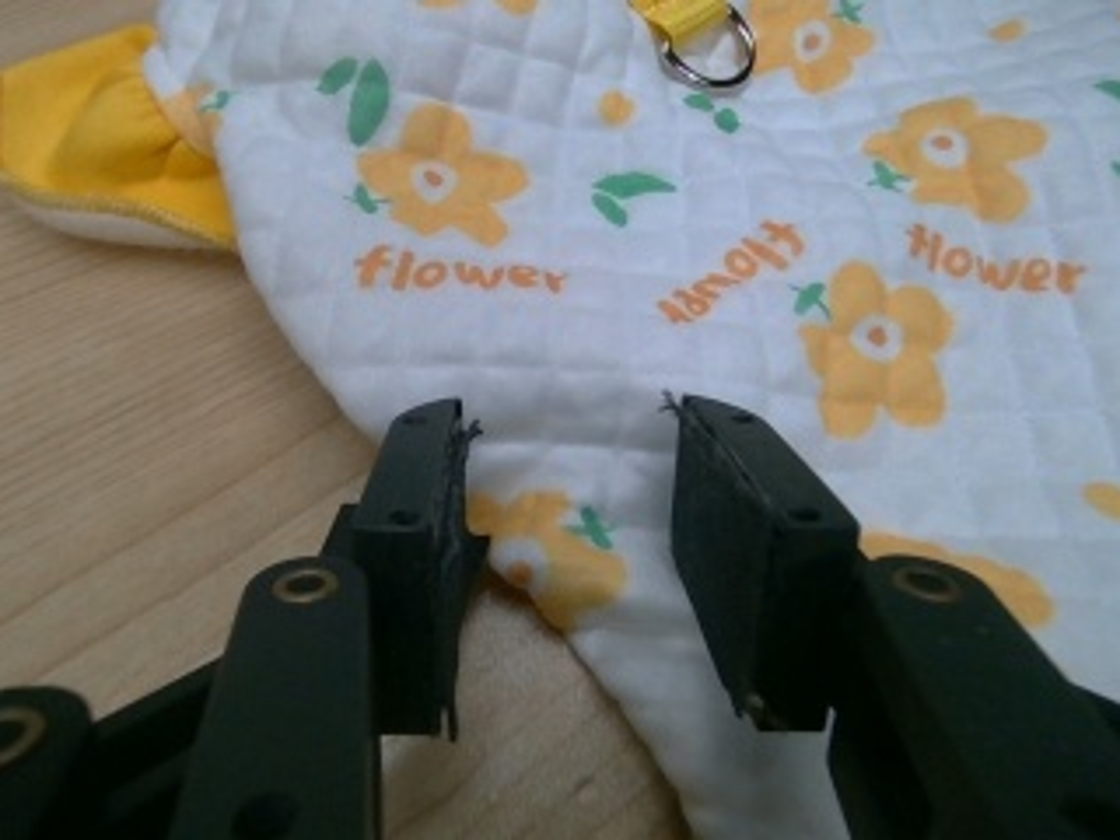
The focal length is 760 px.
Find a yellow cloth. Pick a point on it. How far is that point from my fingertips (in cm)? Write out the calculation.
Where the fingertips would meet: pixel (558, 470), depth ≈ 11.4 cm
Yellow cloth: pixel (89, 148), depth ≈ 13.7 cm
Forward = object depth − fingertip depth = 13.7 − 11.4 = 2.3 cm
Right of the fingertips ≈ -8.3 cm
Down from the fingertips ≈ -5.7 cm
Straight-line distance = √(forward² + right² + down²) = √(2.3² + (-8.3)² + (-5.7)²) = 10.3 cm
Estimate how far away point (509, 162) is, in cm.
13.4
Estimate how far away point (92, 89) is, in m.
0.146
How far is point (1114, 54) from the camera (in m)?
0.148
